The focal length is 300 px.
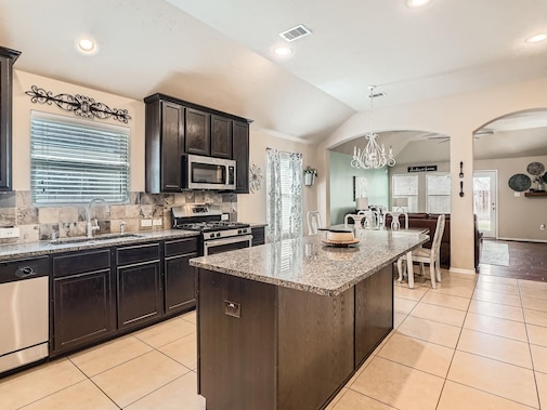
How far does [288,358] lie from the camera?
1.62 meters

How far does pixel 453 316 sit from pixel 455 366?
3.60 ft

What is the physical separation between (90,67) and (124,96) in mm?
531

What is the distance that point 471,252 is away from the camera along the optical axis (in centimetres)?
491

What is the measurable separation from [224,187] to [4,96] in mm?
2447

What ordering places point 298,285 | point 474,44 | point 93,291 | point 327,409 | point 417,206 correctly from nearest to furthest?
point 298,285 < point 327,409 < point 93,291 < point 474,44 < point 417,206

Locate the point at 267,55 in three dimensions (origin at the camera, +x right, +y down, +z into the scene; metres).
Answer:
(-0.08, -1.89, 3.82)

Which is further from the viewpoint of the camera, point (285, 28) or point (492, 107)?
point (492, 107)

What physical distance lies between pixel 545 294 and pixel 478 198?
20.4ft

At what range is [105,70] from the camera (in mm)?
3170

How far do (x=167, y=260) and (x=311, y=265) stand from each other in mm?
2065

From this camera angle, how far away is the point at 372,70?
13.7ft

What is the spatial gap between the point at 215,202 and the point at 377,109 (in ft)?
11.9

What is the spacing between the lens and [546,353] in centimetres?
252

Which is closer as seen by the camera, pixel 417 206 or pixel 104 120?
pixel 104 120

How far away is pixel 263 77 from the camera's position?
4.24 meters

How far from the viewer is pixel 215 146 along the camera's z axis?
422 centimetres

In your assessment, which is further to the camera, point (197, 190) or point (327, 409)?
point (197, 190)

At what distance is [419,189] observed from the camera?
33.4 feet

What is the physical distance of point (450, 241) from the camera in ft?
16.9

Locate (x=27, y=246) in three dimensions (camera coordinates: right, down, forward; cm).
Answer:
(-210, 35, 266)

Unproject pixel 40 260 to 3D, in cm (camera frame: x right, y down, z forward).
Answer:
(-183, 43, 244)

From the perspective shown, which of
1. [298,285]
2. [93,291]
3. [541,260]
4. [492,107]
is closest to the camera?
[298,285]
